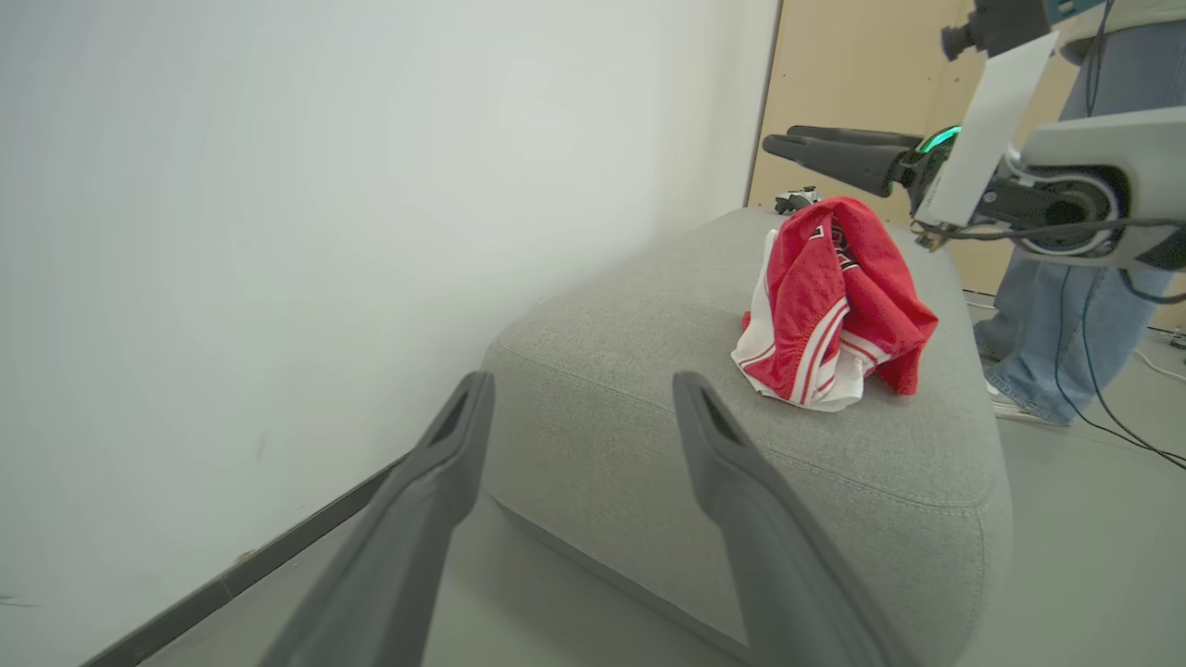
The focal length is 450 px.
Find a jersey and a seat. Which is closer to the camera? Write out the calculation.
Jersey: at (834, 306), depth ≈ 40.4 cm
Seat: at (648, 371), depth ≈ 49.1 cm
Compare the depths: 40.4 < 49.1
Closer: jersey
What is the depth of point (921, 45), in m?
1.542
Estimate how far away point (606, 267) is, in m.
1.238
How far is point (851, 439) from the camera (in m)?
0.400
